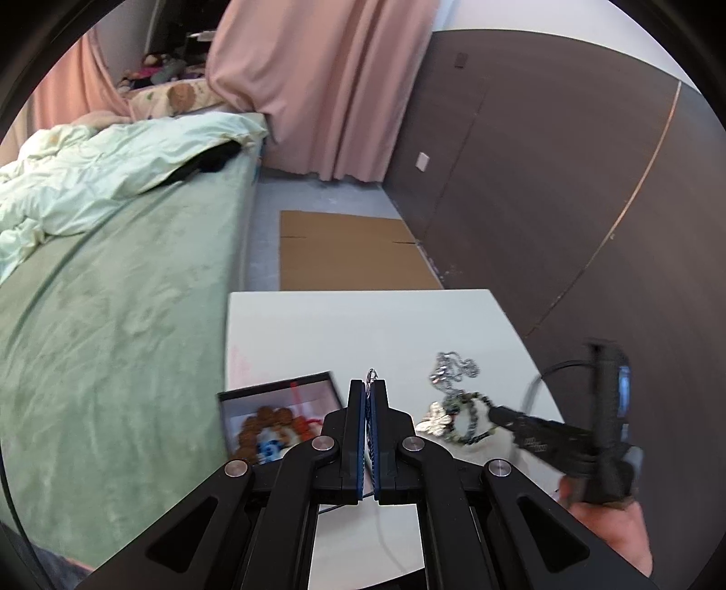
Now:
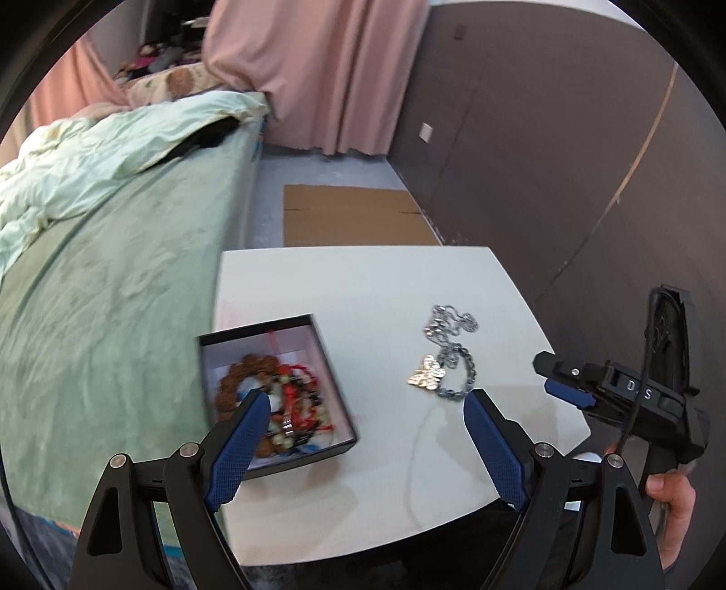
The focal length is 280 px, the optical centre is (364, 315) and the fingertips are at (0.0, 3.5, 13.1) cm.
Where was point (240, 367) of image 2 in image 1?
[257, 420]
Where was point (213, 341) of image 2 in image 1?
[235, 395]
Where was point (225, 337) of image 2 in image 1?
[247, 393]
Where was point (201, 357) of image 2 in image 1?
[220, 408]
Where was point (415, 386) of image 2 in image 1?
[422, 433]
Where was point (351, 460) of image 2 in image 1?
[365, 506]
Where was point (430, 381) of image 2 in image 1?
[437, 428]
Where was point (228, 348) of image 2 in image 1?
[249, 402]
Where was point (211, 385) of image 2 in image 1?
[230, 435]
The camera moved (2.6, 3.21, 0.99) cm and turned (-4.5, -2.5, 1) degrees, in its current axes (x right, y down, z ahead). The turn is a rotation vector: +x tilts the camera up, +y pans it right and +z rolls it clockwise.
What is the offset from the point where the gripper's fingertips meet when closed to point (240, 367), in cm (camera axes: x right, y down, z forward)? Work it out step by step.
Same point in image 1: (257, 420)
Lens distortion: large, but it has little effect on this depth
With the camera's turn undone = (257, 420) rotated by (4.5, 2.5, -1) degrees = (275, 396)
Disparity in x = 275 - 240 = 35 px
Pixels from centre = 275 - 364 = -89 px
Depth = (focal length * move right - pixels from centre * move ahead) / disparity = (280 * 2.6 - (-89) * 0.99) / 35 = (728 - (-88.11)) / 35 = 816.11 / 35 = 23.3 cm
Right of the camera: about -11.3 cm
Down from the camera: about 4.8 cm
From the fingertips = (right, down, depth) - fingertips = (-11.3, 4.8, 23.3) - (0.0, 3.5, 13.1) = (-11.3, 1.3, 10.2) cm
Would the fingertips close on that exact spot? no
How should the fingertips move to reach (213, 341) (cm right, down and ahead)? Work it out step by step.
Same point in image 1: (235, 395)
Lens distortion: large, but it has little effect on this depth
With the camera's turn undone = (235, 395) rotated by (4.5, 2.5, -1) degrees = (253, 372)
Disparity in x = 253 - 213 = 40 px
Pixels from centre = 253 - 364 = -111 px
Depth = (focal length * move right - pixels from centre * move ahead) / disparity = (280 * 2.6 - (-111) * 0.99) / 40 = (728 - (-109.89)) / 40 = 837.89 / 40 = 20.9 cm
Right of the camera: about -12.6 cm
Down from the camera: about 2.2 cm
From the fingertips = (right, down, depth) - fingertips = (-12.6, 2.2, 20.9) - (0.0, 3.5, 13.1) = (-12.6, -1.3, 7.8) cm
Would the fingertips close on that exact spot? no
